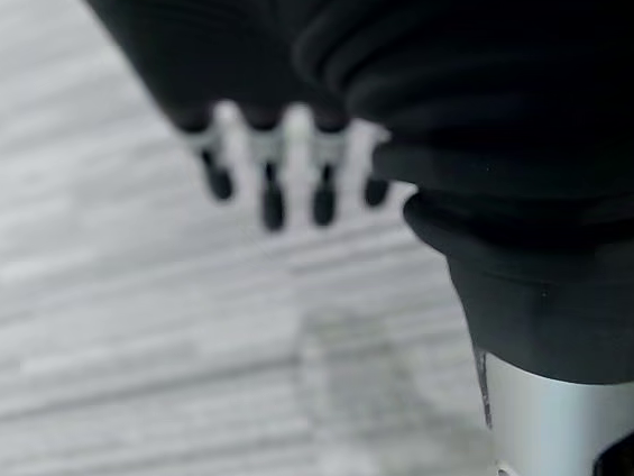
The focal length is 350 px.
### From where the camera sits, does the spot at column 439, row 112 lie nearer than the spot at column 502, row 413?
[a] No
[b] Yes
b

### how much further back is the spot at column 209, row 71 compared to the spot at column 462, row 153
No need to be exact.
0.03 meters

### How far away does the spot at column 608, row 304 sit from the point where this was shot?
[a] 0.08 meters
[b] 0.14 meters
a

